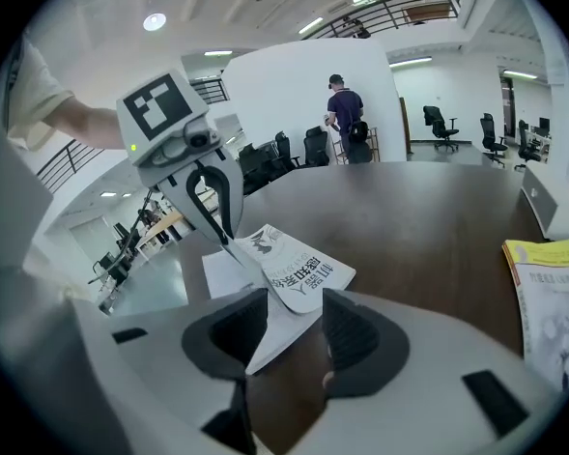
Give an estimate of the distance between the spot at (320, 108) and the spot at (295, 139). Answer in feet. A rough figure will do.
Answer: Roughly 3 ft
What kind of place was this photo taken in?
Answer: An open indoor office space
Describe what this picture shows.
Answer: A hand-held gripper with a black and white marker is pinching the page of an open book on a dark table, in a bright office with chairs and a person in the background.
What depth does the camera see the person at (344, 109) at? Answer in feet. A rough figure will do.
Answer: Roughly 5 ft
How far is the spot at (261, 242) from where the picture was taken? Answer in feet. A rough figure will do.
Answer: Roughly 1 ft
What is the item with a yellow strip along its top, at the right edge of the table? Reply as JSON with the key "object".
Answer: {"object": "book or magazine"}
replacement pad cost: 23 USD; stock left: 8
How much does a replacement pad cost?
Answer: A replacement pad costs 23 USD.
Find the distance between the spot at (295, 139) and the camera. Answer in feet. A rough figure will do.
Answer: Roughly 10 ft
